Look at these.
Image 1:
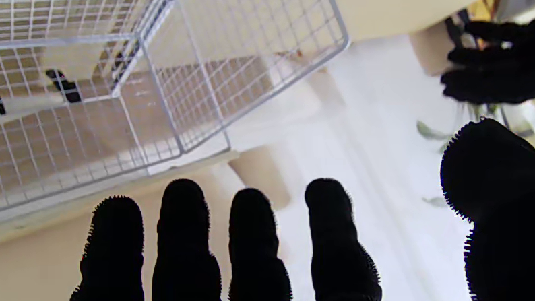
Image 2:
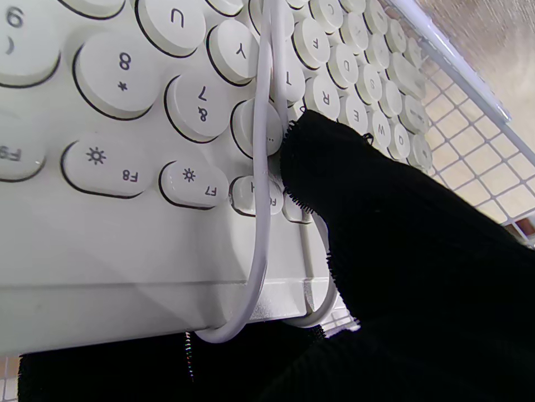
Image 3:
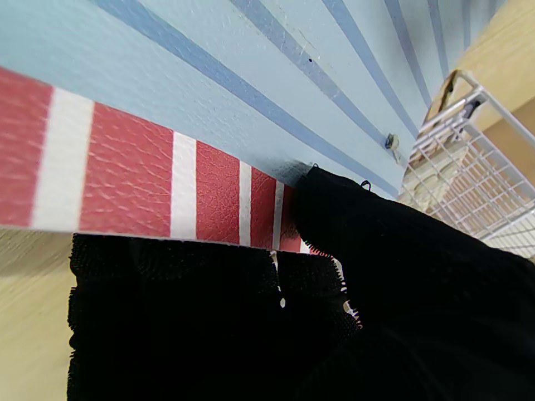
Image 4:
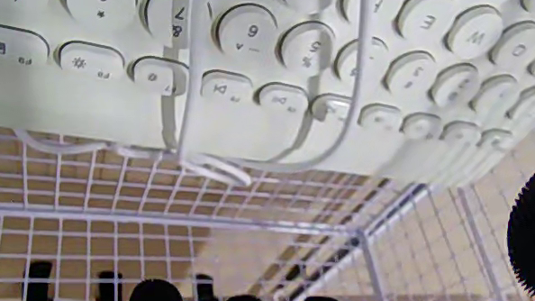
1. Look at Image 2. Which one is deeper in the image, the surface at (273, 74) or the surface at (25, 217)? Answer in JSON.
{"result": "surface at (273, 74)"}
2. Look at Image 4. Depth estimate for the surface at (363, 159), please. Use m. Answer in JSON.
{"result_m": 0.194}
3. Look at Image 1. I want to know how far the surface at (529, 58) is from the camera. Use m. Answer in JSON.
{"result_m": 0.298}
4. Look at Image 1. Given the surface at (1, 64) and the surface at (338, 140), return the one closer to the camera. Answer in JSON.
{"result": "surface at (1, 64)"}
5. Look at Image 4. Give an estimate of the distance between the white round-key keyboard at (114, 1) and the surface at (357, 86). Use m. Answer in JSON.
{"result_m": 0.067}
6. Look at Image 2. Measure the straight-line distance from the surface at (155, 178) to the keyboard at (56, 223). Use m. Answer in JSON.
{"result_m": 0.025}
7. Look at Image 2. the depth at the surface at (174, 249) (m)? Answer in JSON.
{"result_m": 0.079}
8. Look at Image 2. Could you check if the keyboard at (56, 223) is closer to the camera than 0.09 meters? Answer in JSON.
{"result": true}
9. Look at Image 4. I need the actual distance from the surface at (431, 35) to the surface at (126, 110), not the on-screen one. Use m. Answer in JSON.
{"result_m": 0.095}
